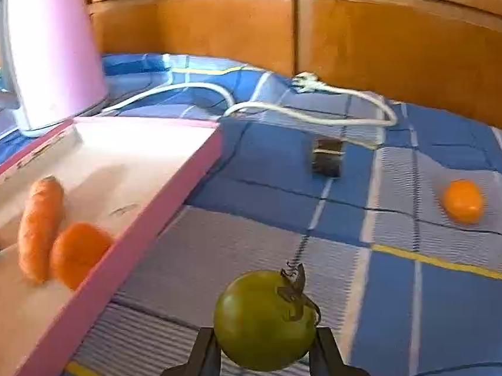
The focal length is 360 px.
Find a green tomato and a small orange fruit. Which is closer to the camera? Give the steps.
Green tomato: pixel (260, 330), depth: about 10.4 cm
Small orange fruit: pixel (80, 245), depth: about 18.0 cm
Comparison: 10.4 < 18.0
Closer to the camera: green tomato
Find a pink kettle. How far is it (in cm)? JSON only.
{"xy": [50, 62], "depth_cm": 34.9}
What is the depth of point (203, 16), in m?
0.469
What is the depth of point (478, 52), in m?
0.385
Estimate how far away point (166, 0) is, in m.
0.463
